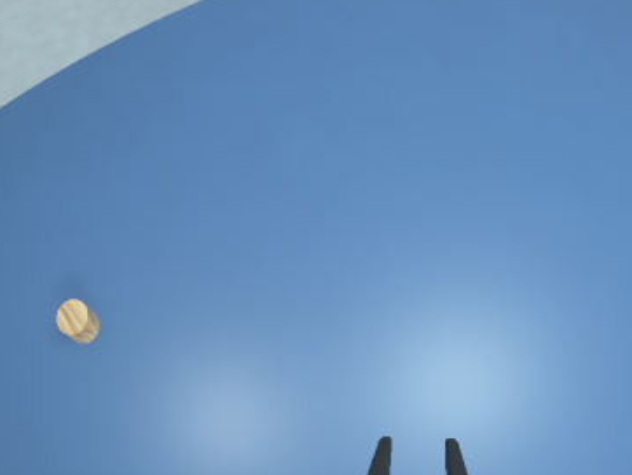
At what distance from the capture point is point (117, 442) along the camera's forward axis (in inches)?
12.43

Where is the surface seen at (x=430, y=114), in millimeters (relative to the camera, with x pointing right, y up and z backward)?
(112, 124, -462)

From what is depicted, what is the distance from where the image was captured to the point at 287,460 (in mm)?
318

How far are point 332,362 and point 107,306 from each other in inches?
7.16

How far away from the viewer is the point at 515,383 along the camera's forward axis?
1.138ft

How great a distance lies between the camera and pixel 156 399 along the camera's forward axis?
1.090ft

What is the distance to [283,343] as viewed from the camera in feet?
1.17

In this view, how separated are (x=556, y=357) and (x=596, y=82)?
0.37 m

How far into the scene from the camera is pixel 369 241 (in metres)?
0.40

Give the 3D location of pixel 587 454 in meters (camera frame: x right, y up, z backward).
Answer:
(0.210, -0.181, -0.319)

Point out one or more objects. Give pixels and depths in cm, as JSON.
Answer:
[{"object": "cylinder", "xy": [77, 322], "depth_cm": 32.8}]

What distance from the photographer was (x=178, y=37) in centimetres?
49.0

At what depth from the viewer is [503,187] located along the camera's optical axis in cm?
42.9
